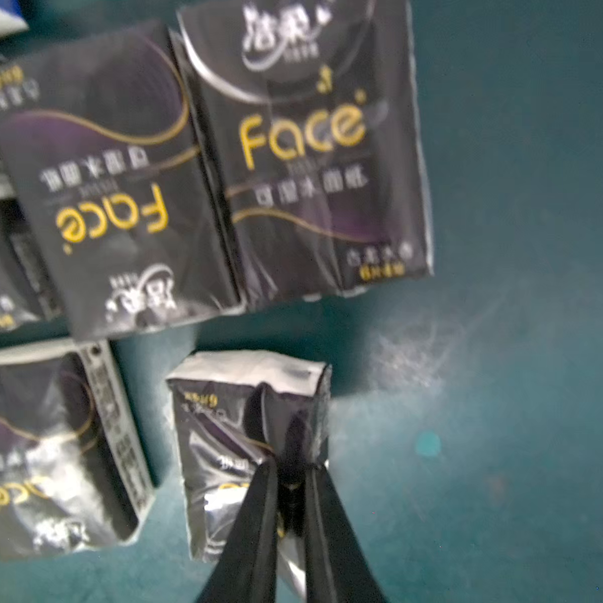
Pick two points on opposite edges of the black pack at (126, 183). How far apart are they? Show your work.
True span ≈ 4.5 cm
Edge pixels: (23, 211), (202, 163)
Apparent span = √((202 − 23)² + (211 − 163)²) = 185 px
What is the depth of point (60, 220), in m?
0.08
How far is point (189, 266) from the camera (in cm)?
8.3
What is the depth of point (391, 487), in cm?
12.4
